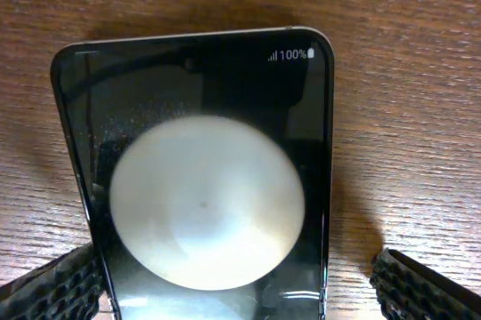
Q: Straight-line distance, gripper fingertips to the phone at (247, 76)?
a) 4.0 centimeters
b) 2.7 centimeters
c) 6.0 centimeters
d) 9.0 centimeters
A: c
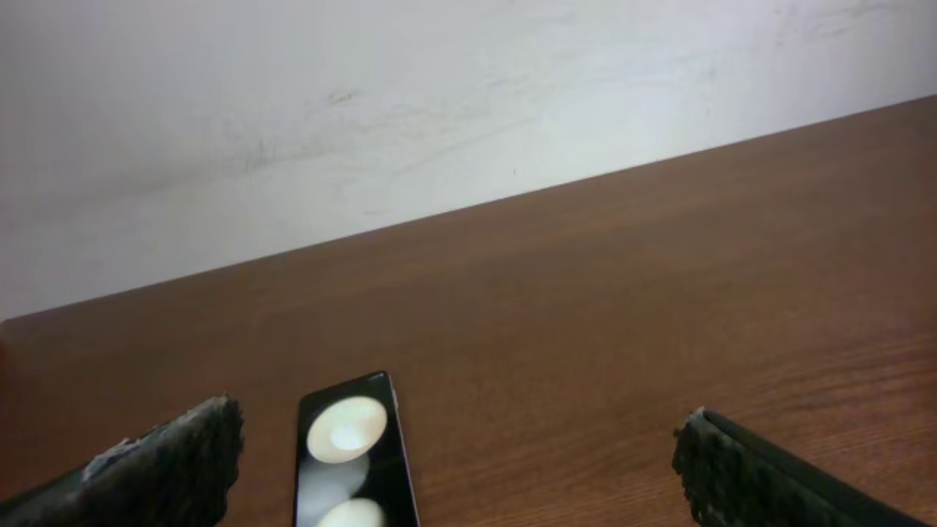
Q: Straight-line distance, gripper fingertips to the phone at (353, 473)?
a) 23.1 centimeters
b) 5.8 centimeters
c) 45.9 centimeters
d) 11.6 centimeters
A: a
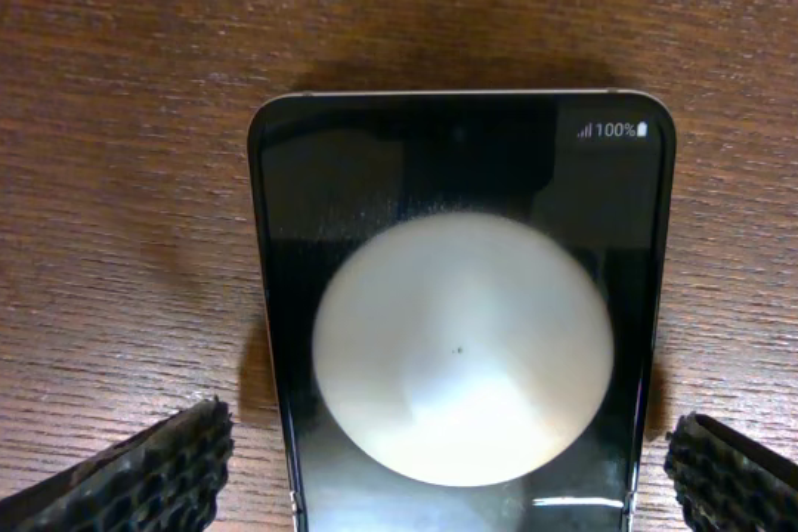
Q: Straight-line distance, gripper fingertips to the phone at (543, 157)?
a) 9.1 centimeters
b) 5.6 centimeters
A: b
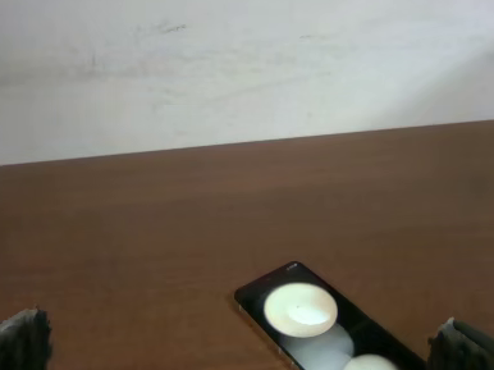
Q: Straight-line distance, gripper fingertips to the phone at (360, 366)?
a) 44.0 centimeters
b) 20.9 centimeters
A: b
